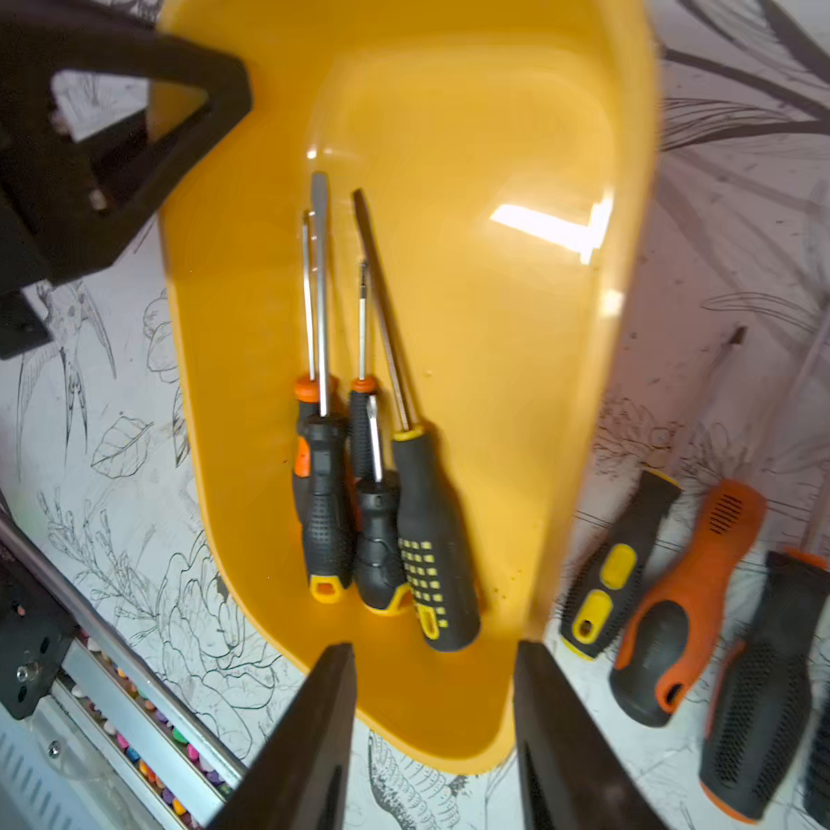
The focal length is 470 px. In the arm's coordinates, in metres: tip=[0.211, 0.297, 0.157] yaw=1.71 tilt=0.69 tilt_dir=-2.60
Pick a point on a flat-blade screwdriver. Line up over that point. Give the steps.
Flat-blade screwdriver: pixel (764, 698)
Spot straight below the gripper: (516, 576)
Error right in the image ≈ 0.092 m
Error up in the image ≈ -0.038 m
Image right, in the arm's axes = (cos(yaw), sin(yaw)) = (cos(1.71), sin(1.71)) = (-0.139, 0.990)
Image up, in the arm's axes = (-sin(yaw), cos(yaw)) = (-0.990, -0.139)
Move = error right * image right + error up * image up = 0.092 * (-0.139, 0.990) + (-0.038) * (-0.990, -0.139) = (0.025, 0.096) m
Target = tip + move = (0.211, 0.297) + (0.025, 0.096) = (0.236, 0.393) m
Distance to move = sqrt(0.025^2 + 0.096^2) = 0.099 m
Lined up already (within 0.02 m)? 0.099 >= 0.02, so no
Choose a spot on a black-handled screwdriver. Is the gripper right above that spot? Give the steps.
Black-handled screwdriver: pixel (326, 531)
Spot straight below the gripper: (516, 576)
Error right in the image ≈ -0.085 m
Error up in the image ≈ 0.016 m
Image right, in the arm's axes = (cos(yaw), sin(yaw)) = (cos(1.71), sin(1.71)) = (-0.139, 0.990)
Image up, in the arm's axes = (-sin(yaw), cos(yaw)) = (-0.990, -0.139)
Move = error right * image right + error up * image up = -0.085 * (-0.139, 0.990) + 0.016 * (-0.990, -0.139) = (-0.004, -0.086) m
Target = tip + move = (0.211, 0.297) + (-0.004, -0.086) = (0.207, 0.211) m
Distance to move = sqrt((-0.004)^2 + (-0.086)^2) = 0.086 m
Lined up (within 0.02 m)? 0.086 >= 0.02, so no
